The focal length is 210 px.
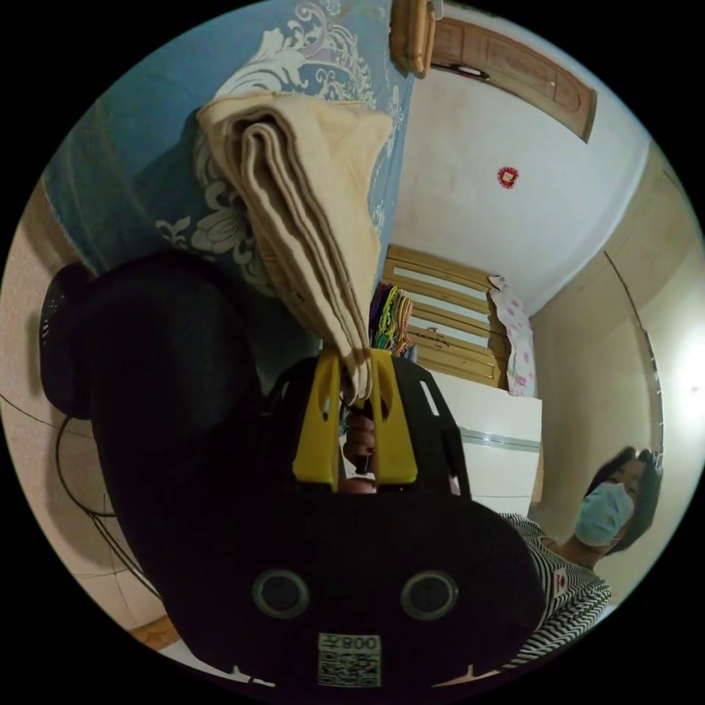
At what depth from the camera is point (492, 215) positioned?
196.0 centimetres

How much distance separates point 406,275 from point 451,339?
44.18 inches

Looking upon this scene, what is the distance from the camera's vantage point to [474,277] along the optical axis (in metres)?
2.803

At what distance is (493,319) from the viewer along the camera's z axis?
2.493 m

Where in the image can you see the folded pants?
[293,200]

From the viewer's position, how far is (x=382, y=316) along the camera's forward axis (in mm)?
1200

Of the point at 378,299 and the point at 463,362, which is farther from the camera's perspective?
the point at 463,362

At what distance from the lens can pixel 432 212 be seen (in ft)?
7.500

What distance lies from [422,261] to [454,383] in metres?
1.945

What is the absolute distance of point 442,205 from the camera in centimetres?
214.2

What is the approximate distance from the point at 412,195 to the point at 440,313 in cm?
163.3

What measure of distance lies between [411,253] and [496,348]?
1886mm

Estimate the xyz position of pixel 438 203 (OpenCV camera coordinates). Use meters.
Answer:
(1.075, -2.037, 2.136)

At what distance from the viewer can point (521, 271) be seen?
2426 mm

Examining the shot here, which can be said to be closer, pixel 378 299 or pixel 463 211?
pixel 378 299

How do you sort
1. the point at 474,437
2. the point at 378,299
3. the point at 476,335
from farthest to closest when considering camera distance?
the point at 476,335 > the point at 474,437 > the point at 378,299

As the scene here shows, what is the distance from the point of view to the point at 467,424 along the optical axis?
1.858 metres

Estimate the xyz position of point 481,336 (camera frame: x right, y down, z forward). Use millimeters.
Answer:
(1646, -294, 2421)
